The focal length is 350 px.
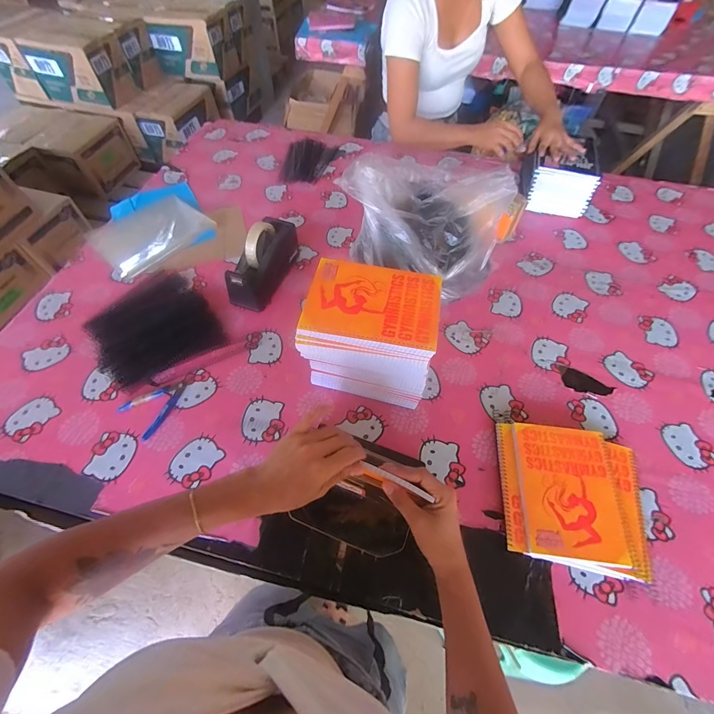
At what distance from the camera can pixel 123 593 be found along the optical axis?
1.260 m

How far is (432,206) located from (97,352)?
0.727 m

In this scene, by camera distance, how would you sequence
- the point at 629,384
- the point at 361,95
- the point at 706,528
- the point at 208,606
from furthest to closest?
the point at 361,95
the point at 208,606
the point at 629,384
the point at 706,528

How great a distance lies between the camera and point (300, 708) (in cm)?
23.1

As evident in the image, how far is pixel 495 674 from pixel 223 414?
52.5cm

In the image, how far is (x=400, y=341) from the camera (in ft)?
1.598

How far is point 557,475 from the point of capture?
55.5 centimetres

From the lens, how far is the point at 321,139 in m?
1.171

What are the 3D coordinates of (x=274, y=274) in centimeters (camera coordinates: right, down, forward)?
(-18.5, -18.5, 77.3)

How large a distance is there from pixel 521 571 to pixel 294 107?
271.6 centimetres

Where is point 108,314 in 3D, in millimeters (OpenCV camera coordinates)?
(-540, -92, 749)

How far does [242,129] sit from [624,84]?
1.824 metres

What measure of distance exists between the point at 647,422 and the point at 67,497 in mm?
1017

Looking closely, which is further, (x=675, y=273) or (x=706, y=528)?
(x=675, y=273)

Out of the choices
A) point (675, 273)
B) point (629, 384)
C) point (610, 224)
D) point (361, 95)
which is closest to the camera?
point (629, 384)

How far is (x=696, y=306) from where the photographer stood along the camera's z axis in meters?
0.799

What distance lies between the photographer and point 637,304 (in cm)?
79.9

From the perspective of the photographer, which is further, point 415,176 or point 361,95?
point 361,95

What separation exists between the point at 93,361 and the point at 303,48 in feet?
6.673

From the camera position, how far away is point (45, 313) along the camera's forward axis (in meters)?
0.762

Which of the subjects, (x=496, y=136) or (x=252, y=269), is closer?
(x=252, y=269)

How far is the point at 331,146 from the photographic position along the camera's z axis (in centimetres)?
115.2

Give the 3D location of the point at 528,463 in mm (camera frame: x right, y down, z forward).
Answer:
(281, 175, 567)
